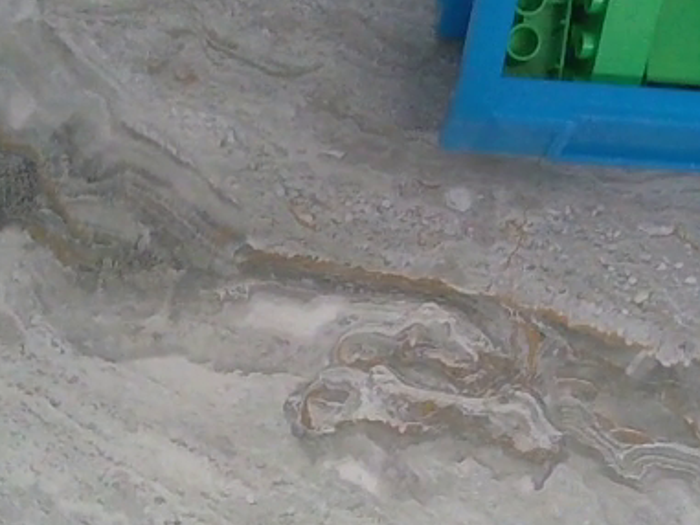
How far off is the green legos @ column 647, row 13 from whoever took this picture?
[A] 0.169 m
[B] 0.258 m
B

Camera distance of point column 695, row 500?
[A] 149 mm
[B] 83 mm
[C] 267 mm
C

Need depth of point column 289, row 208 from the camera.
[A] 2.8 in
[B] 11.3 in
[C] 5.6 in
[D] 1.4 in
B

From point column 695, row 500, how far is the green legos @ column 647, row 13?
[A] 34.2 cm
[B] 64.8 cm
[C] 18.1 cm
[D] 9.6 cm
C

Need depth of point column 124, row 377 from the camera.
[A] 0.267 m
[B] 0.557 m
A

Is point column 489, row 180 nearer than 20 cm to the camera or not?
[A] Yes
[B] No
B

